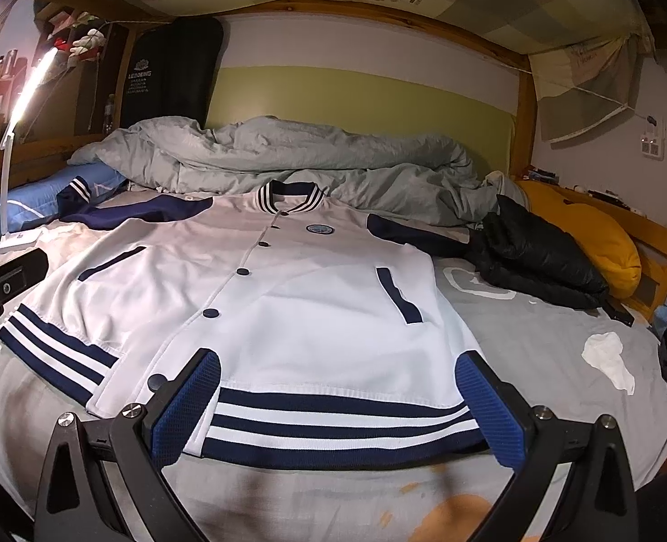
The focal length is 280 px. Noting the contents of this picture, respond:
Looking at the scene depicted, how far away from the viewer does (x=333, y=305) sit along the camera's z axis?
297mm

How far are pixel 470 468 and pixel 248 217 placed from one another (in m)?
0.655

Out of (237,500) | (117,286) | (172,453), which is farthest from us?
(117,286)

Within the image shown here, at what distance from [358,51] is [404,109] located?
340mm

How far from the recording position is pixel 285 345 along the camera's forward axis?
0.786ft

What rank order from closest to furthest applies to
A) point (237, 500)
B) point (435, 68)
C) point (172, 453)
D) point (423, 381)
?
point (172, 453), point (237, 500), point (423, 381), point (435, 68)

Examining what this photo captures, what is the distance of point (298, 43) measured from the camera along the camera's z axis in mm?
919

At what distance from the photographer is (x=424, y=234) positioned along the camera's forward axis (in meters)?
0.625

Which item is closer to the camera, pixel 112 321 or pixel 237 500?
pixel 237 500

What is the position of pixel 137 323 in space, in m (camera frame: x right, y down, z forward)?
(-0.200, 0.054, 0.230)

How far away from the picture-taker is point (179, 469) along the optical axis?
0.404 ft

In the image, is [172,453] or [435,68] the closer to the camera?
[172,453]

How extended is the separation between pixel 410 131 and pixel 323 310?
1.091 m

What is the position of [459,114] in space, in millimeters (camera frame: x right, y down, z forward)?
(583, -726, 1048)

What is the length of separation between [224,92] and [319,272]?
1.122m

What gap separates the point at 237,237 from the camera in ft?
1.696

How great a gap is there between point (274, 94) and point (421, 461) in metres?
1.286

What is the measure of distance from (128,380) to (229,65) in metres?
1.320

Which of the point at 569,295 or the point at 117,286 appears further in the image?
the point at 569,295

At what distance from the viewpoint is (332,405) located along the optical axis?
181 millimetres

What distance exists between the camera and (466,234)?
31.54 inches

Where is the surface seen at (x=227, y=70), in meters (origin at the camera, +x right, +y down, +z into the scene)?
(-0.480, -0.906, 0.955)

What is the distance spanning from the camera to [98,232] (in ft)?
1.429
